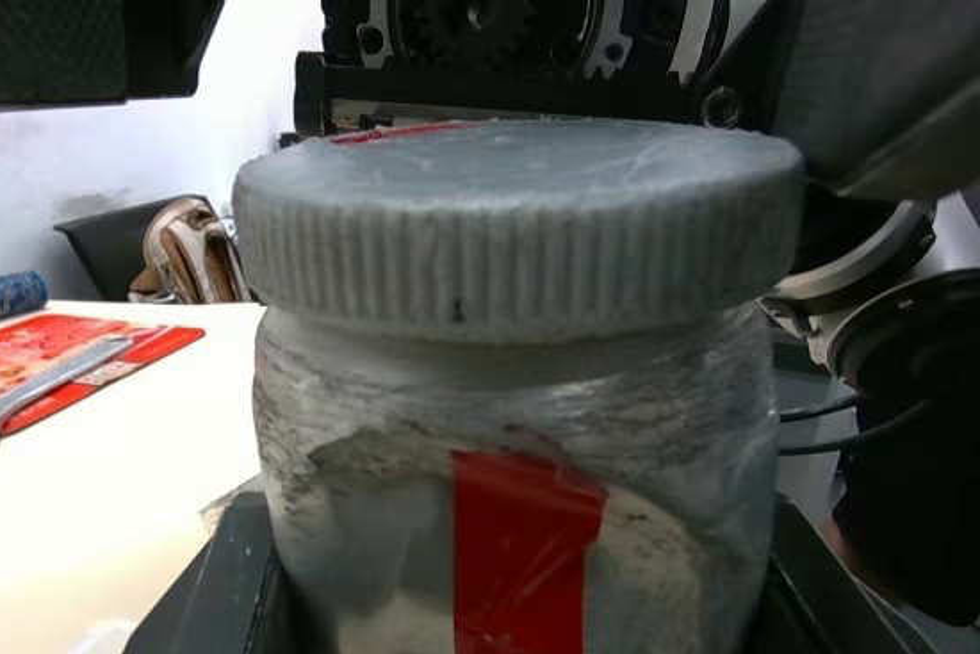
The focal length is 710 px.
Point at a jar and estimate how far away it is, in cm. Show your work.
Location: (526, 608)
Edge pixels: (266, 488), (772, 488)
Size in pixels = 772 - 266 = 506 px
Actual size ≈ 4.6 cm
Depth = focal length * actual size / size in pixels = 710 * 4.6 / 506 = 6.5 cm
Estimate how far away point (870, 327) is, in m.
0.258
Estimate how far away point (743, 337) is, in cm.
6.0
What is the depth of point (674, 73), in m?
0.097
